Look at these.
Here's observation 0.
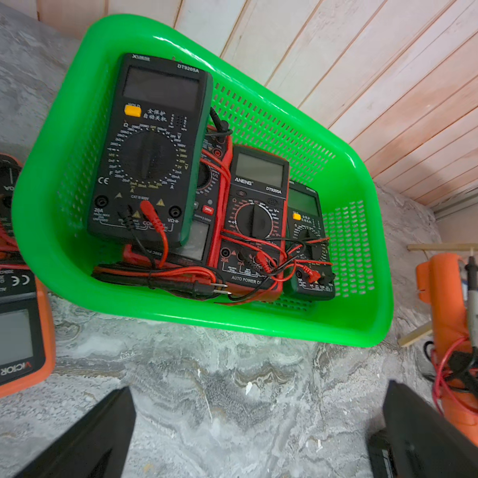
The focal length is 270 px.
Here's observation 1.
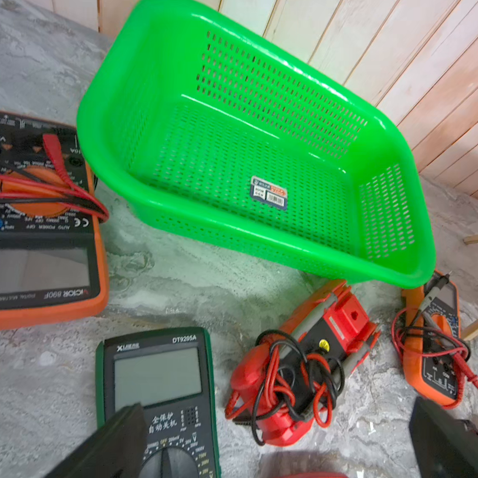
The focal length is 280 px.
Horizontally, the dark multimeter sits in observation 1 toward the left.
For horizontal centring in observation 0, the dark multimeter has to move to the right.
